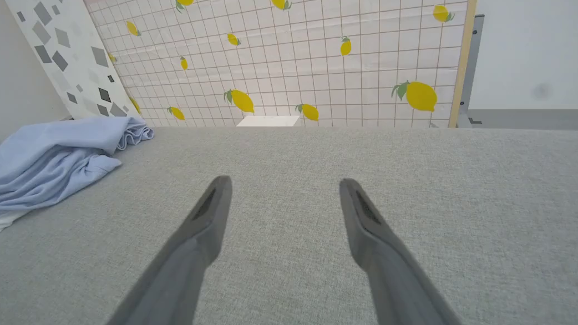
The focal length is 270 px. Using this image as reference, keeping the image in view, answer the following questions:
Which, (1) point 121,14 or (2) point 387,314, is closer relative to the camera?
(2) point 387,314

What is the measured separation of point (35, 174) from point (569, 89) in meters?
1.24

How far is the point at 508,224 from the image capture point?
0.651ft

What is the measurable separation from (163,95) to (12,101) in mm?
908

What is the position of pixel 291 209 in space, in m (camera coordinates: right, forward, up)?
(0.002, 0.237, -0.041)

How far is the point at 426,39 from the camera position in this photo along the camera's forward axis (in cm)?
69.2

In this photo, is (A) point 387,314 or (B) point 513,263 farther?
(B) point 513,263

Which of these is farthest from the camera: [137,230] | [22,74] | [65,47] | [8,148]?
[22,74]

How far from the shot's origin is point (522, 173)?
0.799ft

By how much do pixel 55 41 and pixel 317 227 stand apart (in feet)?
4.97

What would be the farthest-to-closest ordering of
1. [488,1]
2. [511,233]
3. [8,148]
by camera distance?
1. [488,1]
2. [8,148]
3. [511,233]

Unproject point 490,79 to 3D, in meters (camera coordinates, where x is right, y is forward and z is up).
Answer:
(0.615, 0.846, 0.255)

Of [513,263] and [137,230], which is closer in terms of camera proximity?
[513,263]

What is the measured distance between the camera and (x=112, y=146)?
0.40 m

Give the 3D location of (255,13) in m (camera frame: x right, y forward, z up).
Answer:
(-0.096, 0.792, 0.440)

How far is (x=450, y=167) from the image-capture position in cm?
26.2

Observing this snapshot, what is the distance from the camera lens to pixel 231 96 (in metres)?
1.00

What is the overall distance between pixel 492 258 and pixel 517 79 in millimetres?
902

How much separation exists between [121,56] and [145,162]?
0.95m

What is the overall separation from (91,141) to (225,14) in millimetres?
630

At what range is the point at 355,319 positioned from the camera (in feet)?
0.51

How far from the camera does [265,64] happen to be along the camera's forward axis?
875mm

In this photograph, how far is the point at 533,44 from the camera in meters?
0.76
